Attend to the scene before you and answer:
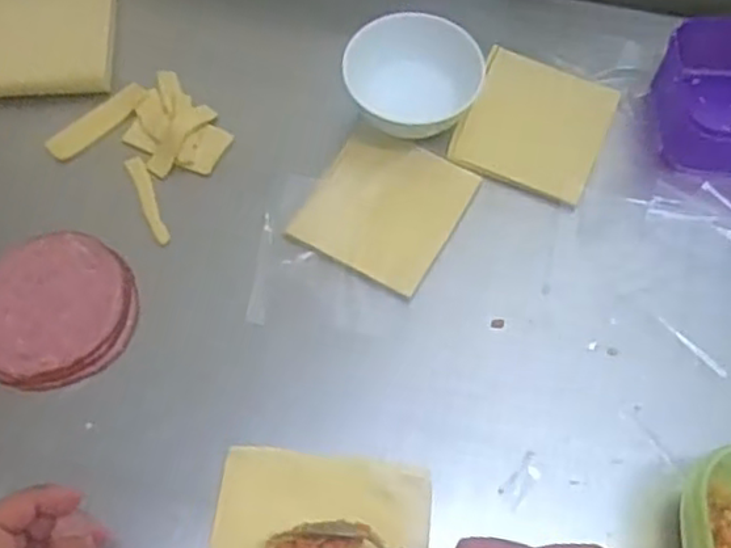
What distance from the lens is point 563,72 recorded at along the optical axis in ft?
2.06

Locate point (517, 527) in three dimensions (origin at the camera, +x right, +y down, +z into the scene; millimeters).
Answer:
(91, 152, 481)

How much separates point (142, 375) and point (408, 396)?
0.17 m

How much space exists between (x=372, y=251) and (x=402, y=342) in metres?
0.07

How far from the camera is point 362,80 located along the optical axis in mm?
561

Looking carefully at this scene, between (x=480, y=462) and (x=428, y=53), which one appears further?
(x=428, y=53)

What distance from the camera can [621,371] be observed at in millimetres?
526

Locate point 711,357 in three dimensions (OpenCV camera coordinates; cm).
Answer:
(23.1, 5.6, 53.3)

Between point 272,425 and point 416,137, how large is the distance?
236mm

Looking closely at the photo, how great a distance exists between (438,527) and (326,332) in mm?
141

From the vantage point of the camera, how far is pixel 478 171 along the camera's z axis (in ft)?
1.93

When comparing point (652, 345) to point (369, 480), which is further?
point (652, 345)

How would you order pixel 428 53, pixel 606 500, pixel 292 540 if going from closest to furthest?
pixel 292 540
pixel 606 500
pixel 428 53

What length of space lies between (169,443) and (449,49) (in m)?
0.33

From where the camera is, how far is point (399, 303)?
0.54 meters

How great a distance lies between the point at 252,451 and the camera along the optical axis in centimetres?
47.8

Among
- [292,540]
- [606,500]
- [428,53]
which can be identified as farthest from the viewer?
[428,53]

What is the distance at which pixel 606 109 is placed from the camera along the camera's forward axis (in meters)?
0.61

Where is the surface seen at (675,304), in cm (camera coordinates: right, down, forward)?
(21.2, 2.1, 54.6)

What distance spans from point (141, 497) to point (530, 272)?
29.3 cm

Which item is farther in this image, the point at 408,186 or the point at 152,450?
the point at 408,186

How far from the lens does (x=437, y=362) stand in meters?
0.53

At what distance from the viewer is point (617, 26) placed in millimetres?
647
